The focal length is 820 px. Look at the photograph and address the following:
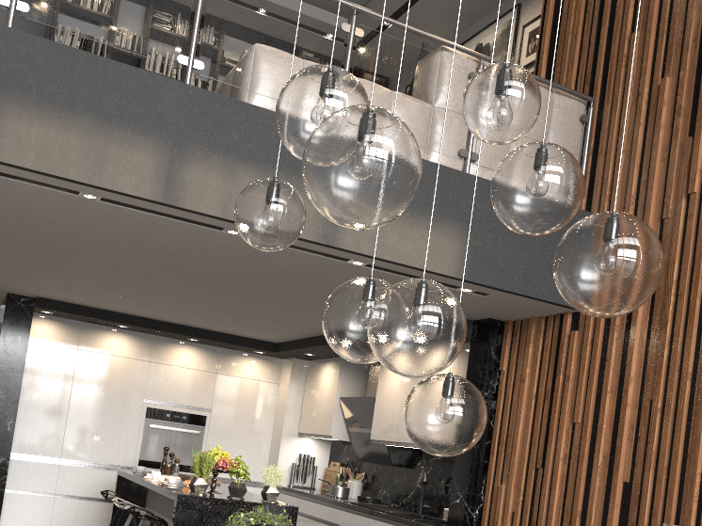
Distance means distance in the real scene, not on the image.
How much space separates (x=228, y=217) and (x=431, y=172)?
48.2 inches

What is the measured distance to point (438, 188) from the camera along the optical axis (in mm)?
4744

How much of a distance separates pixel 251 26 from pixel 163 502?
4146mm

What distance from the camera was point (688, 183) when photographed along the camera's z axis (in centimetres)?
463

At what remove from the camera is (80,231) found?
4876 mm

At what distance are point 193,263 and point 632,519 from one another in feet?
10.00

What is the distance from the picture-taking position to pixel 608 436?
462cm

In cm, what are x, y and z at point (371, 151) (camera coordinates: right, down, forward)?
(4, -20, 157)

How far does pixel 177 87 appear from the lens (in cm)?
416

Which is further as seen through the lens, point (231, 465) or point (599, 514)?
point (231, 465)

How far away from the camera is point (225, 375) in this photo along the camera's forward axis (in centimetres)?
890

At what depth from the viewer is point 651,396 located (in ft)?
14.5

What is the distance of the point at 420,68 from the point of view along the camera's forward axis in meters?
4.90

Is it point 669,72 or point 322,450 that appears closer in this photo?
point 669,72

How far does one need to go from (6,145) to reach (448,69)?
2480mm

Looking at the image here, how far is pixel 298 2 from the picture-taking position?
461 centimetres

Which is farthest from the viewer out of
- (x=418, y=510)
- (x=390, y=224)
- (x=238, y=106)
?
(x=418, y=510)

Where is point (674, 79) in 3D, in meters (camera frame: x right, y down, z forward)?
(1.81, -1.01, 4.94)

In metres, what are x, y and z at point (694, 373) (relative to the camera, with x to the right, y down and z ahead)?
(1.76, 0.56, 4.23)

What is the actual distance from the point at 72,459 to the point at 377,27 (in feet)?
17.2

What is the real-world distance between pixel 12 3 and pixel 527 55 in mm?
4505

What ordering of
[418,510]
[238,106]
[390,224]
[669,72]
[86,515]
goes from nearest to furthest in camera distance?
[238,106] < [390,224] < [669,72] < [418,510] < [86,515]

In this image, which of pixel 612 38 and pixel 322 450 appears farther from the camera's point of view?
pixel 322 450
